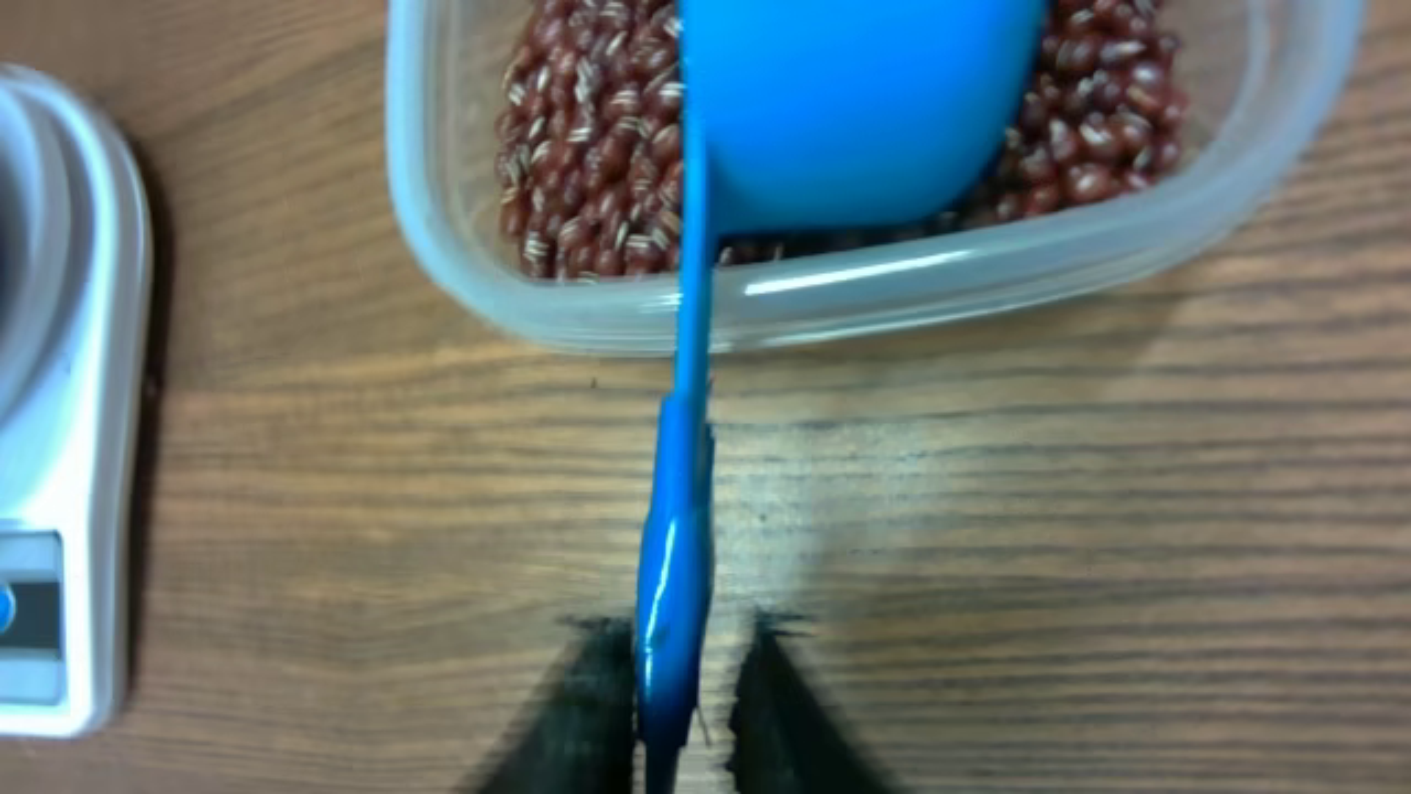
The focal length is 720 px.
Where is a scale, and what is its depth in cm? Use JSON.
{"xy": [76, 239], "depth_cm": 22.2}
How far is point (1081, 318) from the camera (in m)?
0.170
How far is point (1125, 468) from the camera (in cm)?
16.3
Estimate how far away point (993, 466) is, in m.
0.170
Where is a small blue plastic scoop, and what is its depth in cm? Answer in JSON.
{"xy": [854, 95], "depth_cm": 9.9}
